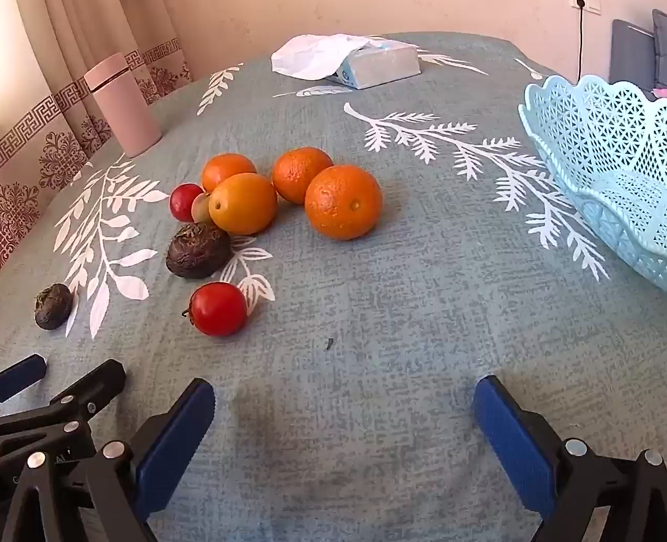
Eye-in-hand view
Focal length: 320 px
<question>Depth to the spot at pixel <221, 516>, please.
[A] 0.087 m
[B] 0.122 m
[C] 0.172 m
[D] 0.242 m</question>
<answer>[A] 0.087 m</answer>
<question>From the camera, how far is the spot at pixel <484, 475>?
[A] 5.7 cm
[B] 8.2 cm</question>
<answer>[B] 8.2 cm</answer>
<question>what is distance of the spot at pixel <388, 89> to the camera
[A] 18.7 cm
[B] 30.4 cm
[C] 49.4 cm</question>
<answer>[B] 30.4 cm</answer>
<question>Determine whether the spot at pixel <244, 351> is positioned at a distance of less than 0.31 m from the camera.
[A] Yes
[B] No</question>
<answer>[A] Yes</answer>
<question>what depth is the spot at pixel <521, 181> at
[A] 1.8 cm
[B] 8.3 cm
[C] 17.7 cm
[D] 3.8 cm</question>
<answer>[C] 17.7 cm</answer>
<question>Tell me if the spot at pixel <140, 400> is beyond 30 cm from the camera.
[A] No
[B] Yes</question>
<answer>[A] No</answer>
